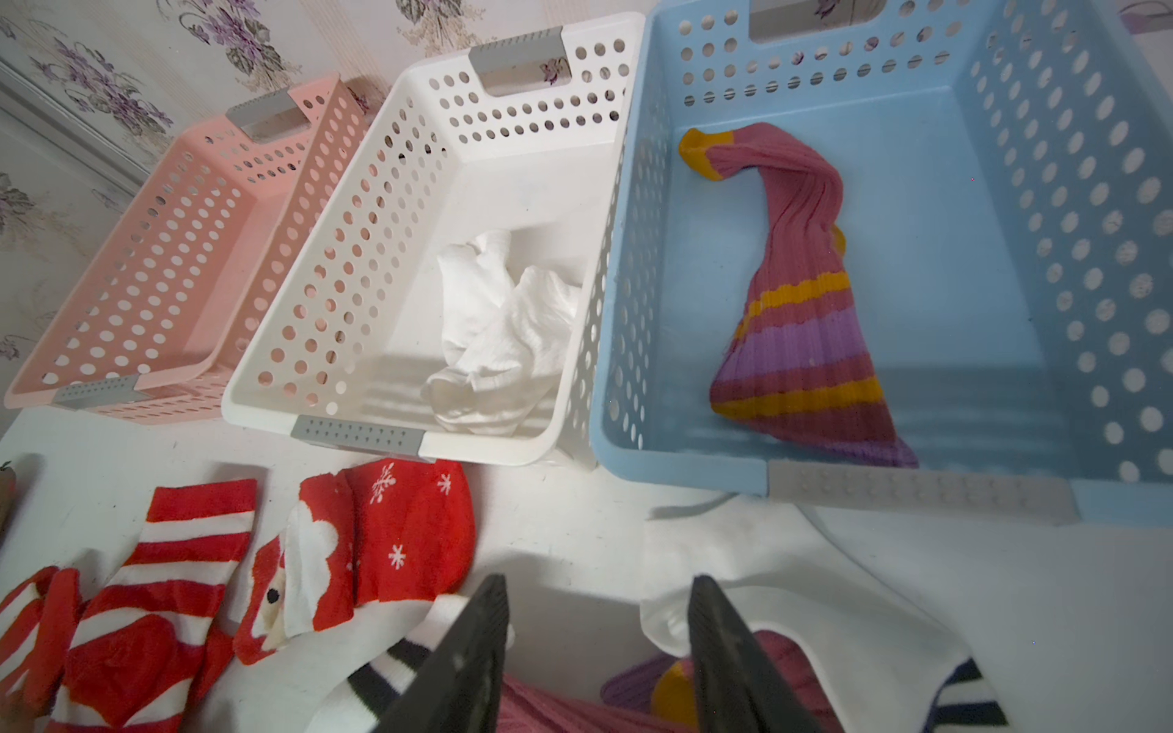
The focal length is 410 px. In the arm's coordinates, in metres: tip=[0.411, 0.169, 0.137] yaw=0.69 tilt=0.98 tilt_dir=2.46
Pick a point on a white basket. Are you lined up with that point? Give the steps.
White basket: at (466, 161)
Going straight down, the gripper lands at: (663, 600)
Gap right in the picture ≈ -0.166 m
Gap up in the picture ≈ 0.351 m
Picture right, in the arm's axes = (cos(yaw), sin(yaw)) = (cos(0.69), sin(0.69)) = (0.771, 0.637)
Picture up, in the arm's axes = (-sin(yaw), cos(yaw)) = (-0.637, 0.771)
Move = gap right × picture right + gap up × picture up = -0.166 × (0.771, 0.637) + 0.351 × (-0.637, 0.771) = (-0.352, 0.165) m
Target = tip + move = (0.411, 0.169) + (-0.352, 0.165) = (0.059, 0.334) m
Distance to move = √((-0.352)² + 0.165²) = 0.389 m
Lined up (within 0.02 m)? 0.389 ≥ 0.02, so no
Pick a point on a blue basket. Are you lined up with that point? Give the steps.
Blue basket: at (987, 118)
Going straight down, the gripper lands at: (663, 600)
Gap right in the picture ≈ 0.214 m
Gap up in the picture ≈ 0.242 m
Picture right, in the arm's axes = (cos(yaw), sin(yaw)) = (cos(0.69), sin(0.69)) = (0.771, 0.637)
Picture up, in the arm's axes = (-sin(yaw), cos(yaw)) = (-0.637, 0.771)
Move = gap right × picture right + gap up × picture up = 0.214 × (0.771, 0.637) + 0.242 × (-0.637, 0.771) = (0.011, 0.323) m
Target = tip + move = (0.411, 0.169) + (0.011, 0.323) = (0.422, 0.492) m
Distance to move = √(0.011² + 0.323²) = 0.323 m
Lined up (within 0.02 m)? 0.323 ≥ 0.02, so no
